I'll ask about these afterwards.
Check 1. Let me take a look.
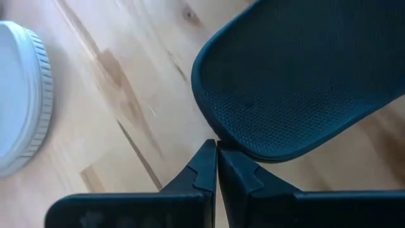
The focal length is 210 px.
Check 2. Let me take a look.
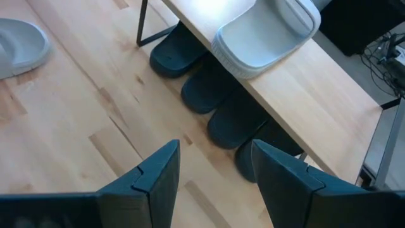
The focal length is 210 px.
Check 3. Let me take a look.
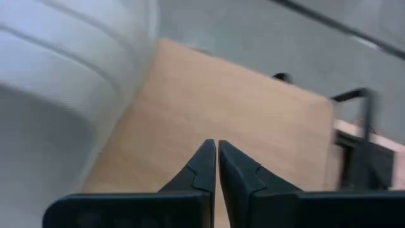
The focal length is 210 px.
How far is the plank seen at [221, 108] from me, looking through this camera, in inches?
6.7
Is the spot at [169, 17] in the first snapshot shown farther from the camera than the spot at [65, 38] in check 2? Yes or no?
no
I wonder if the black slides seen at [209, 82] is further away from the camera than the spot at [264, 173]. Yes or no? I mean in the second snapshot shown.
yes
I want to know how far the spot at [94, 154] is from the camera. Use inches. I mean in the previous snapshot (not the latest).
12.3
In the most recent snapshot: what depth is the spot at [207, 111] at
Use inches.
6.6
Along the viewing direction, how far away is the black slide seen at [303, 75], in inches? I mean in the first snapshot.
4.3
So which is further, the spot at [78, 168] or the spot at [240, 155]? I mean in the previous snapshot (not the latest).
spot at [240, 155]
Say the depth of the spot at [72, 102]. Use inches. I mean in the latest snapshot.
4.2
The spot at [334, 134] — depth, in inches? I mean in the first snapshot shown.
4.0
